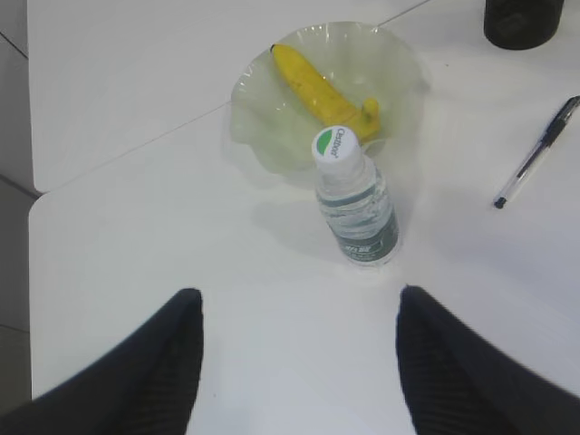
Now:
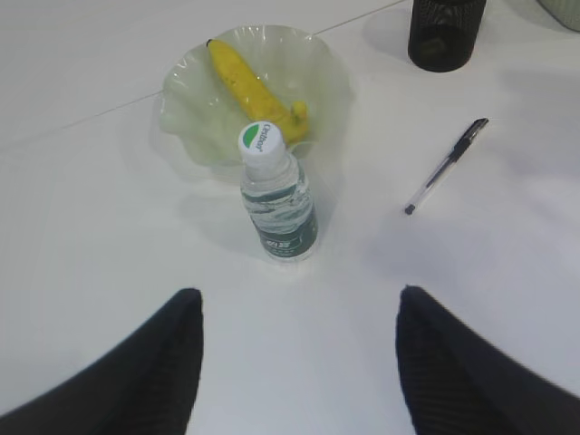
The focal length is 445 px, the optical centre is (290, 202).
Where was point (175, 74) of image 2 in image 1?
[241, 83]
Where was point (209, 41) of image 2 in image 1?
[273, 46]
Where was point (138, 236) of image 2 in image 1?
[218, 246]
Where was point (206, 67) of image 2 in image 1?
[271, 73]
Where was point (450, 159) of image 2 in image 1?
[544, 144]
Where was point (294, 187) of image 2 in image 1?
[372, 190]
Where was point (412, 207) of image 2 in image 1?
[503, 200]
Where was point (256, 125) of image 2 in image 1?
[330, 130]
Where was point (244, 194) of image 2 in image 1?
[320, 199]
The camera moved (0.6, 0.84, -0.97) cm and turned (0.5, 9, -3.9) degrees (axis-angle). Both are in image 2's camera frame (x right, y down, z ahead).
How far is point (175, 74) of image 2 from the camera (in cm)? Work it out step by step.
In image 1: (241, 83)
Lens distortion: small
With the camera's turn undone = (241, 83) rotated by (-0.5, -9, 3.9) degrees = (177, 78)
Parallax in y = 78 − 74 = 4 px, too small to triangulate
Estimated depth ≈ 54.1 cm
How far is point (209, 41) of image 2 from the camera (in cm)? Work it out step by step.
In image 1: (273, 46)
Lens distortion: small
With the camera's turn undone = (273, 46) rotated by (-0.5, -9, 3.9) degrees = (213, 45)
Parallax in x = 213 − 209 = 4 px, too small to triangulate
Estimated depth ≈ 56.3 cm
